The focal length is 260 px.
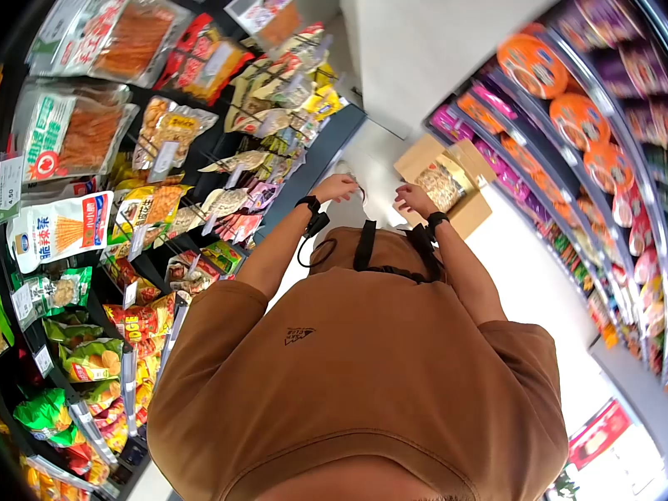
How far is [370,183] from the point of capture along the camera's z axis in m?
1.431

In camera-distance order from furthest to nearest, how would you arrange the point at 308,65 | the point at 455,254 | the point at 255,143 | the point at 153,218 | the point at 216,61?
1. the point at 255,143
2. the point at 308,65
3. the point at 153,218
4. the point at 455,254
5. the point at 216,61

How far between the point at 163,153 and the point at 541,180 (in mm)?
1279

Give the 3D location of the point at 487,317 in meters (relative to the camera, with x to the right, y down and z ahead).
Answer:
(0.225, 0.099, 0.323)

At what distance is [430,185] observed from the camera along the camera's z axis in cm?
109.2

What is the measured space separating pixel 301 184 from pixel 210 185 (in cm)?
46.4

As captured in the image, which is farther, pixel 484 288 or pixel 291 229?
pixel 291 229

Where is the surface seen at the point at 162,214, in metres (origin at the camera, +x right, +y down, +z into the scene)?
(-0.467, -0.097, 0.585)

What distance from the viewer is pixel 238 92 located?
614 mm

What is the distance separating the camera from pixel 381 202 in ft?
4.814

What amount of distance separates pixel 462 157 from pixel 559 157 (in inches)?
17.53

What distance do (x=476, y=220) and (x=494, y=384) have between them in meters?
1.011

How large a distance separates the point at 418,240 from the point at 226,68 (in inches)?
25.27

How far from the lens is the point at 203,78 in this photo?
0.304 m

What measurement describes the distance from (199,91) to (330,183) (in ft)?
1.376

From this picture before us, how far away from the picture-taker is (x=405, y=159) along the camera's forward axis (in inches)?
40.11

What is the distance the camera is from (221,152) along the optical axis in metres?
0.962

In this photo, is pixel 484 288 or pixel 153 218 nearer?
pixel 484 288

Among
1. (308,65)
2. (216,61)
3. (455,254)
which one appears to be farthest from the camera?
(308,65)

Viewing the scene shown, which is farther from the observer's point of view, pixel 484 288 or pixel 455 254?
pixel 455 254

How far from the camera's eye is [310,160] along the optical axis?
131.8 cm

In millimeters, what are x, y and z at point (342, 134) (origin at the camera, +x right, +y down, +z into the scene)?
(40, -625, 1300)

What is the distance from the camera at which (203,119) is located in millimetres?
513
